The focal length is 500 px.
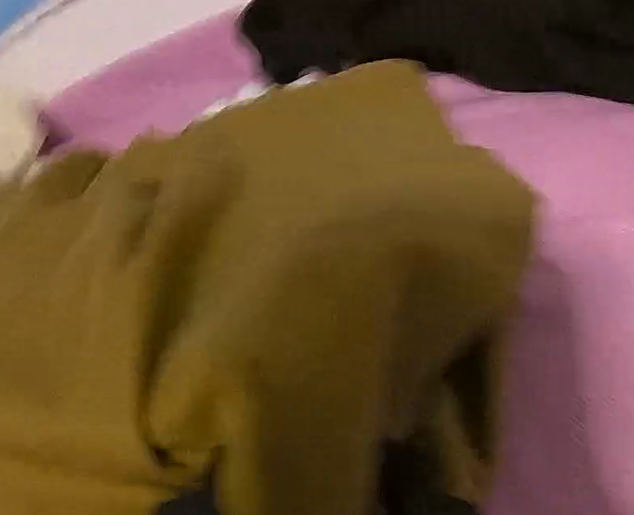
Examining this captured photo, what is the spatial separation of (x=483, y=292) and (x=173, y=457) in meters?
0.078

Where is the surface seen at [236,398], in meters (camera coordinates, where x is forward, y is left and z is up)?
(0.089, 0.015, -0.026)

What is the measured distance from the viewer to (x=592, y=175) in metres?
0.200

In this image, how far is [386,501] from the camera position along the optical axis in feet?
0.290

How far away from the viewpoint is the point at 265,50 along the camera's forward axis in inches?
14.66

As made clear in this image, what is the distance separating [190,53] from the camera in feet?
1.480

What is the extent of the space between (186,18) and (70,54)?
14.7 cm

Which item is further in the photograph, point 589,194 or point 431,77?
point 431,77

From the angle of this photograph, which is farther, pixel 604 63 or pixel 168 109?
pixel 168 109

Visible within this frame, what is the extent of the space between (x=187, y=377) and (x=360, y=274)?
0.039 meters

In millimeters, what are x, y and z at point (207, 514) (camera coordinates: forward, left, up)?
(80, 20, -45)

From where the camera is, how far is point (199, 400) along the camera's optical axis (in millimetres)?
92

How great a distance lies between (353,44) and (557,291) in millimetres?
212

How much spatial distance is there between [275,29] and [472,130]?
0.632 feet

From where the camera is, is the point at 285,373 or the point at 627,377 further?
the point at 627,377

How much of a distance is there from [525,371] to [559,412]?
0.74 inches

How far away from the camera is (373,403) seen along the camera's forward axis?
93 millimetres

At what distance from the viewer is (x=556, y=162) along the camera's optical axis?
21.2cm

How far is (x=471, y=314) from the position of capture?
11.0 cm

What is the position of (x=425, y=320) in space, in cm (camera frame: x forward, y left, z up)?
(10.5, -2.3, -1.3)

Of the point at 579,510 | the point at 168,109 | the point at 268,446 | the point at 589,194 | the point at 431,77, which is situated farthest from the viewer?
the point at 168,109

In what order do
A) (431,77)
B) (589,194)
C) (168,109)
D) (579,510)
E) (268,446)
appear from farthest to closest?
(168,109)
(431,77)
(589,194)
(579,510)
(268,446)

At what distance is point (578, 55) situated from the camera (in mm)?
218
